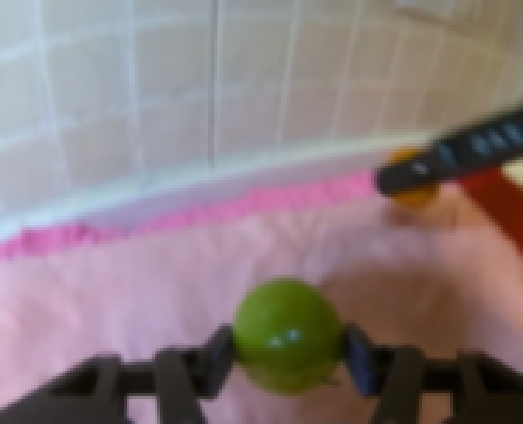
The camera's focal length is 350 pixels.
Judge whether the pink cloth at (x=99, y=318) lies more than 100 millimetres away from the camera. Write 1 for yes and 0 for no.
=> 1
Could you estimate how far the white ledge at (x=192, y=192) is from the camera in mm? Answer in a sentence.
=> It's roughly 359 millimetres from the lens.
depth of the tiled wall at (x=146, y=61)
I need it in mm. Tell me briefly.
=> 269 millimetres.
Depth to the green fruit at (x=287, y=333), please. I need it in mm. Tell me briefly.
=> Around 122 millimetres.
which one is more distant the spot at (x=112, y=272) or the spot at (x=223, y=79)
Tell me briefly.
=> The spot at (x=223, y=79).
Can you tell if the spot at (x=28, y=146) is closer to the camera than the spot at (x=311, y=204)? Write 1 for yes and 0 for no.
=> 1
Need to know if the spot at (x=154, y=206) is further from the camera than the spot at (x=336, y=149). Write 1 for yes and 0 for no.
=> 0
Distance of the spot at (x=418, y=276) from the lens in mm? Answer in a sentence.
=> The spot at (x=418, y=276) sits about 294 millimetres away.
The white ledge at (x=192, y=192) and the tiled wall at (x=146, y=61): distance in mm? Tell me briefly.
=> Looks like 143 millimetres.
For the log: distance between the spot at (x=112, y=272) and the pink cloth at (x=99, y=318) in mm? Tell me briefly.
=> 44 millimetres or so.
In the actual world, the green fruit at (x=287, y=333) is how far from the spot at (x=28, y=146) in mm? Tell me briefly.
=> About 276 millimetres, straight-line.
